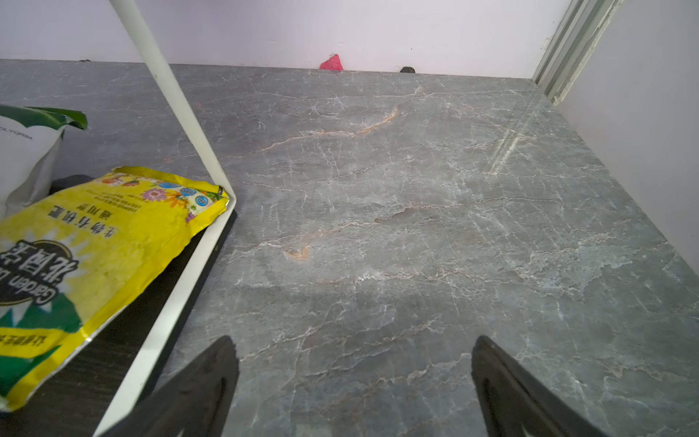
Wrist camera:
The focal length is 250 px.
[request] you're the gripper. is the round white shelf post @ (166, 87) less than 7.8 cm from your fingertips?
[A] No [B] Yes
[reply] A
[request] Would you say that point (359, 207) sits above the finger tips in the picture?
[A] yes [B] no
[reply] A
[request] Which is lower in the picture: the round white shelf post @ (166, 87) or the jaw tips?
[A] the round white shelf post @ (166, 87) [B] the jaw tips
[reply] B
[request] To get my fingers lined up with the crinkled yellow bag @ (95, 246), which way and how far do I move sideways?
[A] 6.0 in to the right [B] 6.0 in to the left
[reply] B
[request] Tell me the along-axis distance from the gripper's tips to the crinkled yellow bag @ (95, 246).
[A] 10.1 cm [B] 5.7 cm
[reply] B
